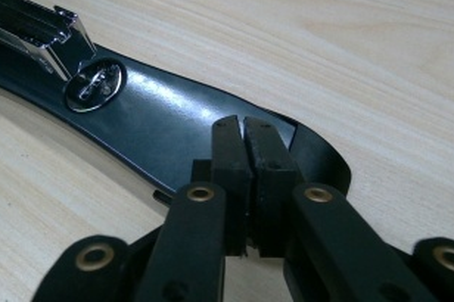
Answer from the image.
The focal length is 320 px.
Query: How big is the round anvil at [93, 84] along its longest side? Answer in centimeters. Answer in JSON.
Result: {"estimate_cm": 2.7}
